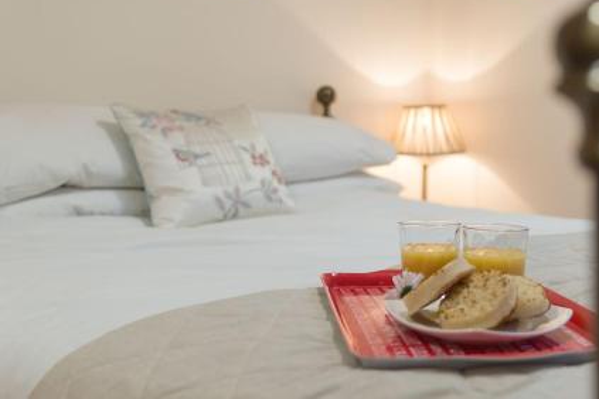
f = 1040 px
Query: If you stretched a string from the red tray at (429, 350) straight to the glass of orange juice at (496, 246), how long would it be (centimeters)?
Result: 28
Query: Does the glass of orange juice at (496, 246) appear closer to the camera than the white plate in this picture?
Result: no
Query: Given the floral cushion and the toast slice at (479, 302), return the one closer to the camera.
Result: toast slice
